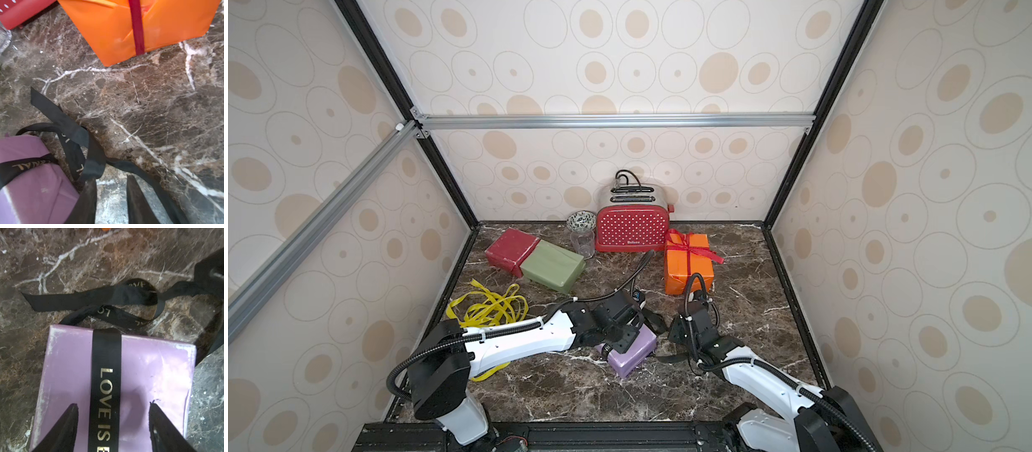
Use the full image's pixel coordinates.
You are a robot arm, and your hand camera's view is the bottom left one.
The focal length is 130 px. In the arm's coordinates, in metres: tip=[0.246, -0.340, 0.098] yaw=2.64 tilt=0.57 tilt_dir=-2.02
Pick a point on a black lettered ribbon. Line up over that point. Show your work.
Black lettered ribbon: pixel (106, 363)
Going straight down, the gripper lands at: (113, 405)
Error right in the picture ≈ -0.005 m
Error up in the picture ≈ 0.032 m
Picture right, in the arm's axes = (cos(yaw), sin(yaw)) = (cos(2.64), sin(2.64)) = (-0.877, 0.481)
Picture up, in the arm's axes = (-sin(yaw), cos(yaw)) = (-0.481, -0.877)
Move = error right * picture right + error up * picture up = -0.005 * (-0.877, 0.481) + 0.032 * (-0.481, -0.877) = (-0.011, -0.030) m
Goal = tip + move = (0.246, -0.340) + (-0.011, -0.030) = (0.235, -0.370) m
Distance to move = sqrt((-0.011)^2 + (-0.030)^2) = 0.032 m
Lined up before moving (within 0.02 m)? 0.032 >= 0.02, so no
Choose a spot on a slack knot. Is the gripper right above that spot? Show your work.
Slack knot: pixel (158, 295)
Going straight down, the gripper lands at: (113, 405)
Error right in the picture ≈ 0.065 m
Error up in the picture ≈ 0.119 m
Picture right, in the arm's axes = (cos(yaw), sin(yaw)) = (cos(2.64), sin(2.64)) = (-0.877, 0.481)
Picture up, in the arm's axes = (-sin(yaw), cos(yaw)) = (-0.481, -0.877)
Move = error right * picture right + error up * picture up = 0.065 * (-0.877, 0.481) + 0.119 * (-0.481, -0.877) = (-0.114, -0.073) m
Goal = tip + move = (0.246, -0.340) + (-0.114, -0.073) = (0.132, -0.413) m
Distance to move = sqrt((-0.114)^2 + (-0.073)^2) = 0.135 m
Lined up (within 0.02 m)? 0.135 >= 0.02, so no
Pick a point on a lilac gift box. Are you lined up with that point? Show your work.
Lilac gift box: pixel (145, 367)
Going straight down, the gripper lands at: (113, 405)
Error right in the picture ≈ 0.028 m
Error up in the picture ≈ 0.029 m
Picture right, in the arm's axes = (cos(yaw), sin(yaw)) = (cos(2.64), sin(2.64)) = (-0.877, 0.481)
Picture up, in the arm's axes = (-sin(yaw), cos(yaw)) = (-0.481, -0.877)
Move = error right * picture right + error up * picture up = 0.028 * (-0.877, 0.481) + 0.029 * (-0.481, -0.877) = (-0.039, -0.012) m
Goal = tip + move = (0.246, -0.340) + (-0.039, -0.012) = (0.207, -0.352) m
Distance to move = sqrt((-0.039)^2 + (-0.012)^2) = 0.041 m
Lined up (within 0.02 m)? 0.041 >= 0.02, so no
